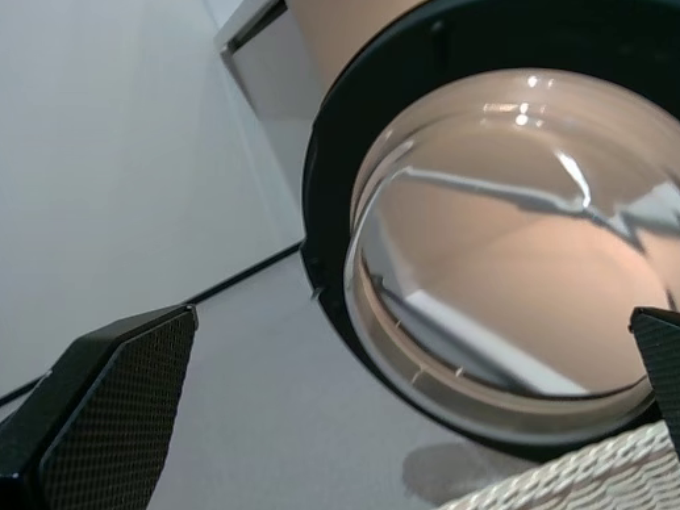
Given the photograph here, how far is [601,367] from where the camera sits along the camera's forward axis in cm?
34.4

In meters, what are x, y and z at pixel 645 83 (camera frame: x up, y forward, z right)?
(0.098, 0.289, 0.174)

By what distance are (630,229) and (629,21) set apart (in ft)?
0.402

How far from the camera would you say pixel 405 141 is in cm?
37.6

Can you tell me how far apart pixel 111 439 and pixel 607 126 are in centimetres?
31.9

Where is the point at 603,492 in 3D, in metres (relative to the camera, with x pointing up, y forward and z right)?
(-0.127, 0.265, 0.141)

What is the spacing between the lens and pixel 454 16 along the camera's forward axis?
0.323m

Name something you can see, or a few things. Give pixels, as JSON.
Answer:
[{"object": "round glass door", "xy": [543, 229]}]

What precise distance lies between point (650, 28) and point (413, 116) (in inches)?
5.88

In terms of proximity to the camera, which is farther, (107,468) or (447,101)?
(447,101)

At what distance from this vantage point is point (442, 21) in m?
0.327

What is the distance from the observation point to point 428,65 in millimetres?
346

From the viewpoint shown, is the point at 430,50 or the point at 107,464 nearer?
the point at 107,464

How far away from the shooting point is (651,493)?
26.8 centimetres

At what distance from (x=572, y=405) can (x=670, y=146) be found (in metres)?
0.188

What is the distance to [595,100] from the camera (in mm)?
303

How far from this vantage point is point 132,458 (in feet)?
0.264
